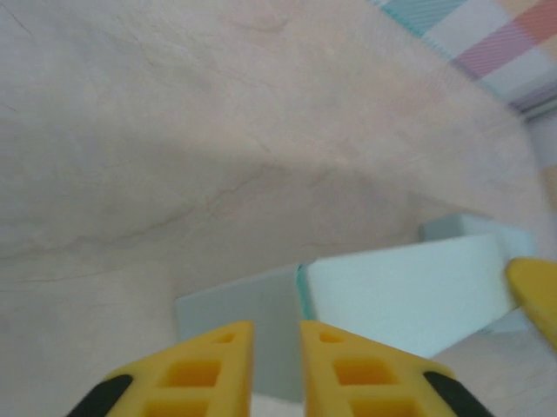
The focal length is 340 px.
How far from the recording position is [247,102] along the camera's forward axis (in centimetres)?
24.9

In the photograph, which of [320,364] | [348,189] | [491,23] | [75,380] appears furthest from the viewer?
[491,23]

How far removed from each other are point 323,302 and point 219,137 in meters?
0.153

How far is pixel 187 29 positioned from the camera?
0.775 ft

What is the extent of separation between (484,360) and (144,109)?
0.374 meters

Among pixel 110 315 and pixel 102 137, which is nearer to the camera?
pixel 110 315

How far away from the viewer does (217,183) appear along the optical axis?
0.701 ft

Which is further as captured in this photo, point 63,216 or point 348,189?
point 348,189

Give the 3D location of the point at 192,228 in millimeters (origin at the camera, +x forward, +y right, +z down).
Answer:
(196, -46, 11)

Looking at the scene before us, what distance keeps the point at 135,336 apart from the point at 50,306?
0.129 ft

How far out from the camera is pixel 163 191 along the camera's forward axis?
19.2cm

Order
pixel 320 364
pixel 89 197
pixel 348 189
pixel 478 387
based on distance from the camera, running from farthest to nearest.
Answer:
pixel 478 387
pixel 348 189
pixel 89 197
pixel 320 364

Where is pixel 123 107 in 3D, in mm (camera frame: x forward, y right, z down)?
(192, -85, -58)

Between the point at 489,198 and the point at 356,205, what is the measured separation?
27.5 cm

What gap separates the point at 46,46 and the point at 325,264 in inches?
7.26

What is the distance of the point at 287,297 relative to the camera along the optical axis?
0.104 metres

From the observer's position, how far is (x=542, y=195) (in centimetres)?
58.7

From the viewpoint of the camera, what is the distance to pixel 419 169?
14.32 inches

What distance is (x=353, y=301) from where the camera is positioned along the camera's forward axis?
4.28 inches

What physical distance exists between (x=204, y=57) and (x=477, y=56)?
0.512 meters

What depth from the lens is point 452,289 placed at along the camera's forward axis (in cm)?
14.3

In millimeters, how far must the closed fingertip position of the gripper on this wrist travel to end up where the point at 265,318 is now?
21

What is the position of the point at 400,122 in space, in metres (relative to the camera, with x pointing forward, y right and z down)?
(0.371, 0.139, -0.096)

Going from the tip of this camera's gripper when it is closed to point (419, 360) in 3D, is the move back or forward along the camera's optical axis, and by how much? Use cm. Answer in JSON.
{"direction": "back", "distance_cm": 2.5}

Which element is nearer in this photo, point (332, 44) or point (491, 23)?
point (332, 44)

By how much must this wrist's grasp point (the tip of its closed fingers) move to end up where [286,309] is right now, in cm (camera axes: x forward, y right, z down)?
(1.2, 0.3, -0.4)

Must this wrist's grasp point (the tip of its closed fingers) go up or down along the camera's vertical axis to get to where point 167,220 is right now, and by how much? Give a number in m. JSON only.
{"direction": "up", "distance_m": 0.029}
